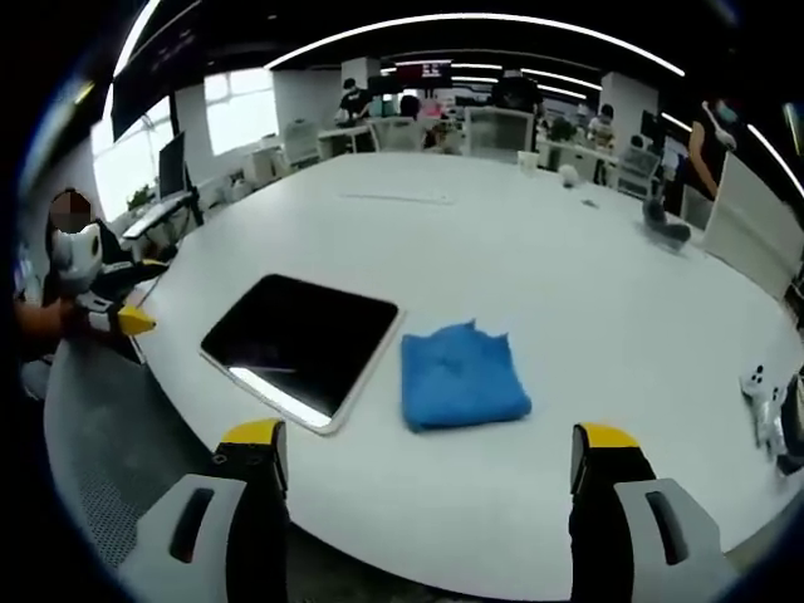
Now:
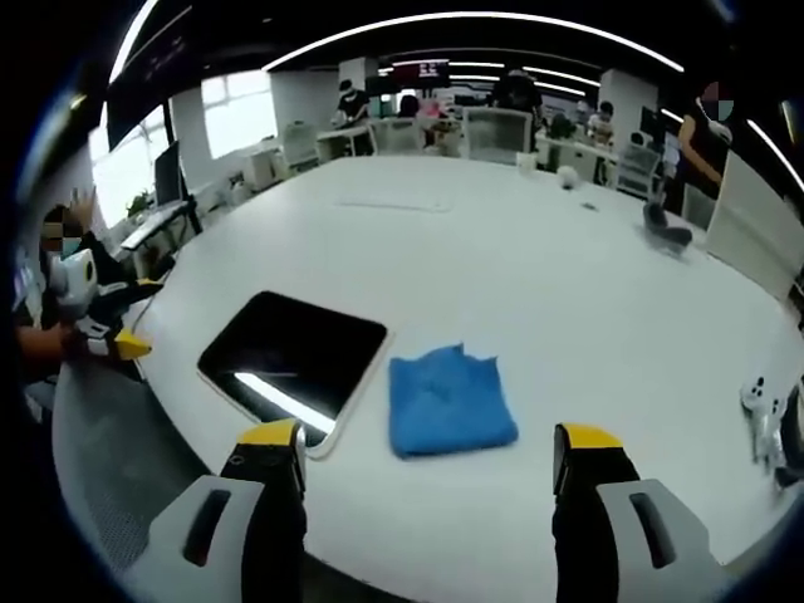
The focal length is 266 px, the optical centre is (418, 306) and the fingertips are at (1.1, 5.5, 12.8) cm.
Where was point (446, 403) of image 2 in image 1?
[459, 378]
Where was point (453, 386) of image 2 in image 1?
[466, 361]
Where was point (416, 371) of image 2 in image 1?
[428, 346]
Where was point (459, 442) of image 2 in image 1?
[473, 415]
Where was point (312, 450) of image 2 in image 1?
[321, 426]
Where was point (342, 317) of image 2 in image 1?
[352, 297]
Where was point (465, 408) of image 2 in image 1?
[478, 382]
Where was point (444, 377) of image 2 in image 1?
[456, 352]
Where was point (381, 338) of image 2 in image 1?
[392, 317]
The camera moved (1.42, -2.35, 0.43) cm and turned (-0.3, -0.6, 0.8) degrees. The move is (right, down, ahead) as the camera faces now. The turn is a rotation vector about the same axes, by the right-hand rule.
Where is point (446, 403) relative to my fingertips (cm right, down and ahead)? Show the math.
In image 1: (459, 378)
Lens distortion: too large to triangulate
Estimated depth ≈ 20.8 cm
Right of the camera ≈ 2.3 cm
Down from the camera ≈ 8.0 cm
Offset = (right, down, depth) − fingertips = (2.3, 8.0, 20.8) − (1.1, 5.5, 12.8) = (1.2, 2.5, 8.0) cm
If I closed now, would that point be between the fingertips? no
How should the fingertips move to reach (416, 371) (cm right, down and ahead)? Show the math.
In image 1: (428, 346)
Lens distortion: small
Without the rotation = (428, 346) rotated by (0.3, 0.6, -0.8) degrees = (431, 344)
Parallax in y = 344 − 371 = -27 px
Pixels from centre = 344 − 306 = 38 px
Depth = (focal length × move down − pixels from centre × move ahead) / parallax = (266 × (-2.35) − 38 × 0.43) / (-27) = (-625.1 − 16.34) / (-27) = -641.44 / (-27) = 23.8 cm
Right of the camera = (x − centre x) × depth / focal length = (416 − 418) × 23.8 / 266 = -0.2 cm
Down from the camera = (y − centre y) × depth / focal length = (371 − 306) × 23.8 / 266 = 5.8 cm
Offset = (right, down, depth) − fingertips = (-0.2, 5.8, 23.8) − (1.1, 5.5, 12.8) = (-1.3, 0.3, 11.0) cm
If I closed now, would that point be between the fingertips? no
